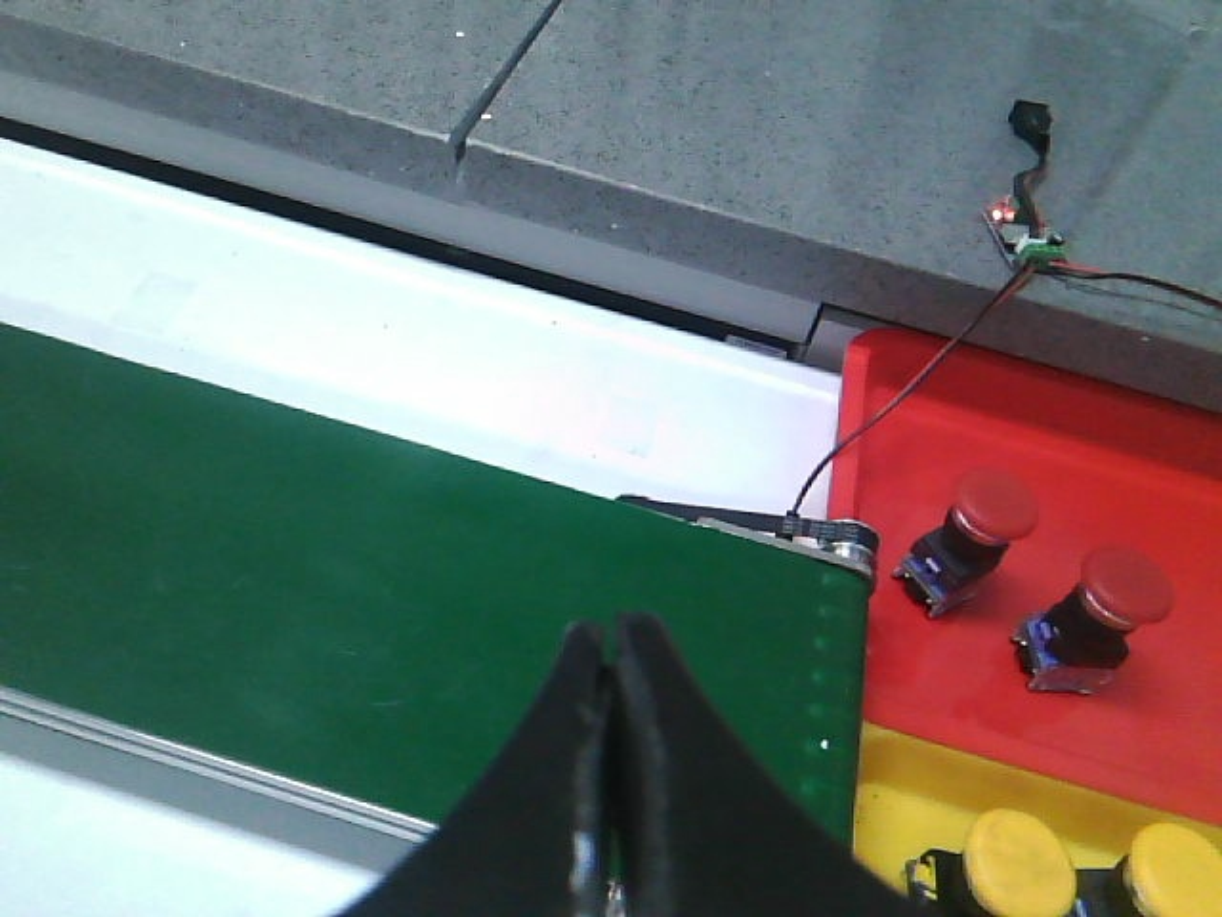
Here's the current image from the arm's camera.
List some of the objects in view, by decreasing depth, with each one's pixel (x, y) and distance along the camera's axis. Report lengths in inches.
1. black cable connector: [1032, 121], 23.4 in
2. yellow bin: [915, 797], 16.0 in
3. green conveyor belt: [338, 606], 13.9 in
4. yellow and black cylinder: [1009, 862], 12.5 in

